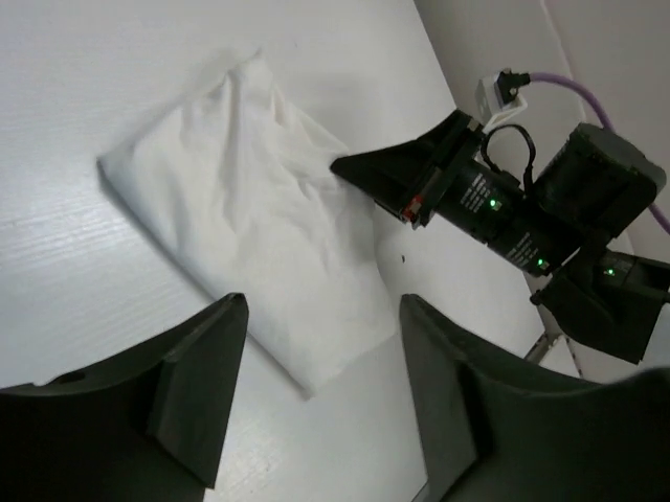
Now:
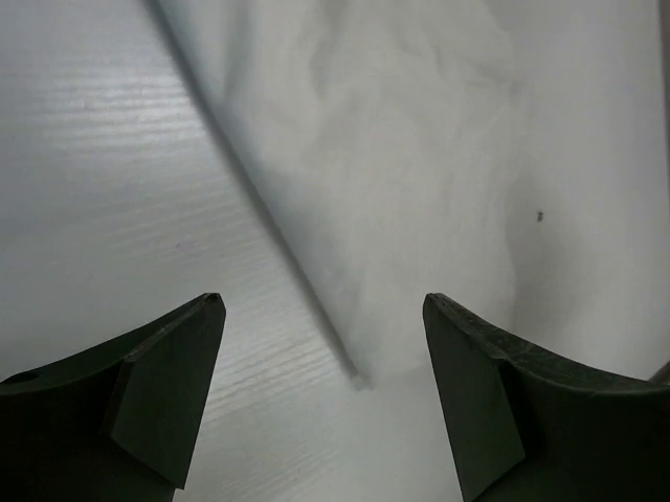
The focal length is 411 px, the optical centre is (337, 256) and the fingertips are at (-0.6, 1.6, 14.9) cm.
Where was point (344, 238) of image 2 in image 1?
[270, 307]
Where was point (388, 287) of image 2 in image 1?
[305, 329]
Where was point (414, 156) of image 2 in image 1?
[300, 246]
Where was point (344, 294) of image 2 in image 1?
[280, 341]
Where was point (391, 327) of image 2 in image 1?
[314, 354]
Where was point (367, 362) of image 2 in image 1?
[306, 379]
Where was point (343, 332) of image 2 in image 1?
[285, 363]
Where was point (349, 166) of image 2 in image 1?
[262, 264]
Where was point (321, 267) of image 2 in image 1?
[261, 328]
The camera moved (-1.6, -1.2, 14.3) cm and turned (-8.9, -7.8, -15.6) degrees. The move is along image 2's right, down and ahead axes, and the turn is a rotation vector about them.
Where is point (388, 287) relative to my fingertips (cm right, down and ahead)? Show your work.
Same point in image 1: (305, 329)
Lens distortion: small
Without the rotation = (305, 329) rotated by (8.9, 7.8, 15.6) degrees = (351, 261)
Disparity in x = 351 - 388 = -37 px
Pixels from centre = 351 - 337 = 14 px
Depth = (focal length * move right - pixels from centre * move ahead) / disparity = (411 * (-1.6) - 14 * 14.3) / (-37) = (-657.6 - 200.2) / (-37) = -857.8 / (-37) = 23.2 cm
Right of the camera = (x - centre x) * depth / focal length = (388 - 337) * 23.2 / 411 = 2.9 cm
Down from the camera = (y - centre y) * depth / focal length = (287 - 256) * 23.2 / 411 = 1.7 cm
From the fingertips = (right, down, depth) - fingertips = (2.9, 1.7, 23.2) - (-0.6, 1.6, 14.9) = (3.5, 0.1, 8.3) cm
Between the fingers? no
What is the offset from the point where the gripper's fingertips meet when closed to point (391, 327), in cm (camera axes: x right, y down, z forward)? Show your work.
Same point in image 1: (314, 354)
Lens distortion: small
Without the rotation = (314, 354) rotated by (8.9, 7.8, 15.6) degrees = (353, 287)
Disparity in y = 287 - 327 = -40 px
Pixels from centre = 287 - 256 = 31 px
Depth = (focal length * move down - pixels from centre * move ahead) / disparity = (411 * (-1.2) - 31 * 14.3) / (-40) = (-493.2 - 443.3) / (-40) = -936.5 / (-40) = 23.4 cm
Right of the camera = (x - centre x) * depth / focal length = (391 - 337) * 23.4 / 411 = 3.1 cm
Down from the camera = (y - centre y) * depth / focal length = (327 - 256) * 23.4 / 411 = 4.0 cm
From the fingertips = (right, down, depth) - fingertips = (3.1, 4.0, 23.4) - (-0.6, 1.6, 14.9) = (3.7, 2.4, 8.5) cm
Between the fingers? no
